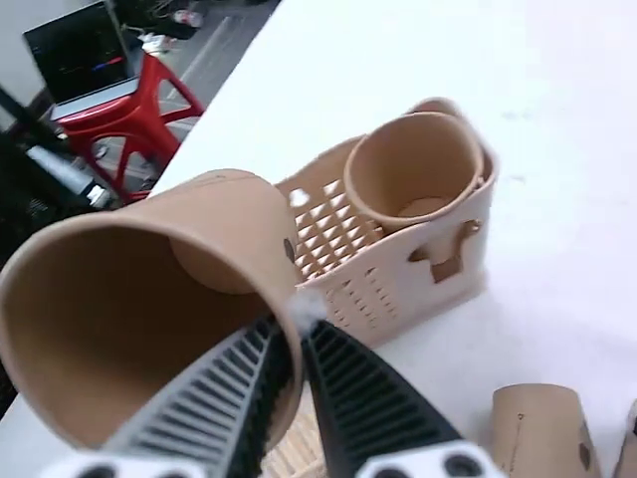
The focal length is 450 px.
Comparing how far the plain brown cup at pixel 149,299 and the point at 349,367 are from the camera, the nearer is the point at 349,367.
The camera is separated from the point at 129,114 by 1137 millimeters.
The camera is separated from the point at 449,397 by 337 millimeters.
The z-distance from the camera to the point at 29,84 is 1861 millimeters.
